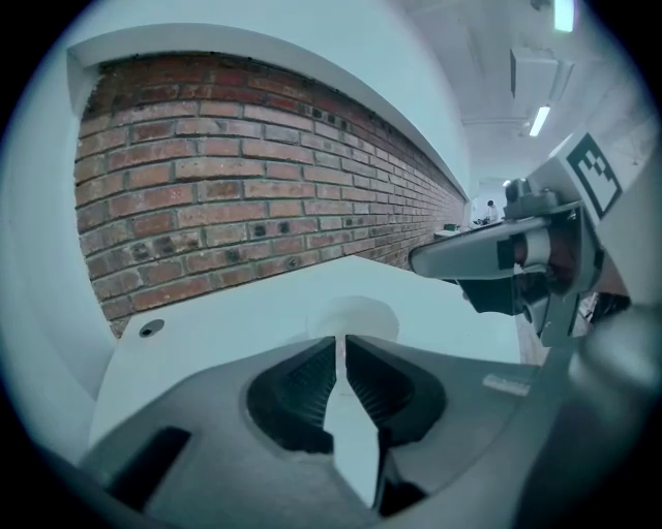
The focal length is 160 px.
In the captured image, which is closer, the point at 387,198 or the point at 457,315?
the point at 457,315

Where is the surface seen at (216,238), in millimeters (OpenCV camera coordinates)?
(-308, -70, 356)

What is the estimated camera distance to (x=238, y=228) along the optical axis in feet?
1.27

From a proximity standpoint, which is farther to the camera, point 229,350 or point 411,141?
point 411,141

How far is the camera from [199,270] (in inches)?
13.42

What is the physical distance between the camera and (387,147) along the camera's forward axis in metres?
0.72

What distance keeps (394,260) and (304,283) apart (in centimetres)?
75.5

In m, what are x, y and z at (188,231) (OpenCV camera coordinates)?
(-0.361, -0.082, 0.306)

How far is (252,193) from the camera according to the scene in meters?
0.39

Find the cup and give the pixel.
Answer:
[354, 316]

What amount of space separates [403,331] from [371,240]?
0.59 meters

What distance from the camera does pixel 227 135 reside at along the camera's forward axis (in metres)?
0.30

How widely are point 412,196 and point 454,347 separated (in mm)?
1089

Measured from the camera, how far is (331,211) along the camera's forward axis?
581 millimetres

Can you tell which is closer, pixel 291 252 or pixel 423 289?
pixel 423 289

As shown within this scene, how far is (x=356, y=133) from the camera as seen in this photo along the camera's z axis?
0.56 metres

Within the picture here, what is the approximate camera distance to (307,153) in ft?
1.51

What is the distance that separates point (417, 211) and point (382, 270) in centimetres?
88.8
